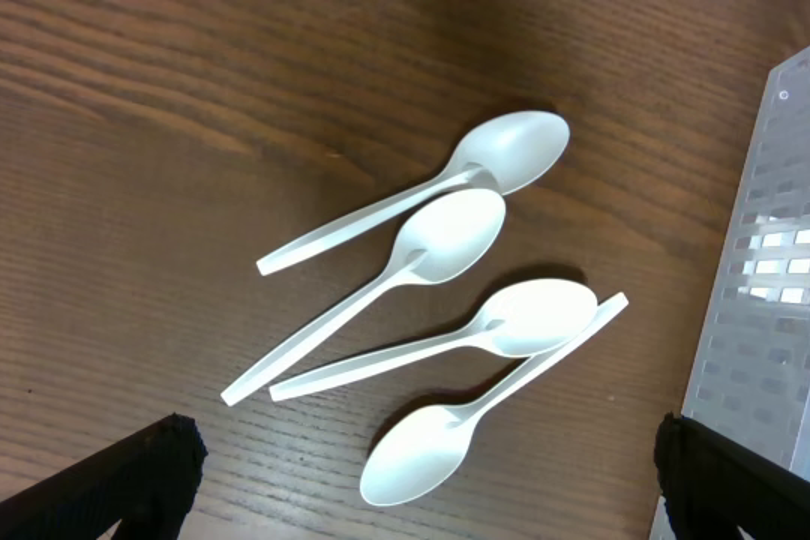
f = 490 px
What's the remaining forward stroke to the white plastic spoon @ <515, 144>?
Around 17.7 cm to go.

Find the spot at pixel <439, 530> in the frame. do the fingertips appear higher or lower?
The fingertips are higher in the frame.

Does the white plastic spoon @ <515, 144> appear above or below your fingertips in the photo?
The white plastic spoon @ <515, 144> appears above the fingertips in the photo.

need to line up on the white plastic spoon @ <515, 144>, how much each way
Jog 4.7 cm to the right and 2.1 cm up.

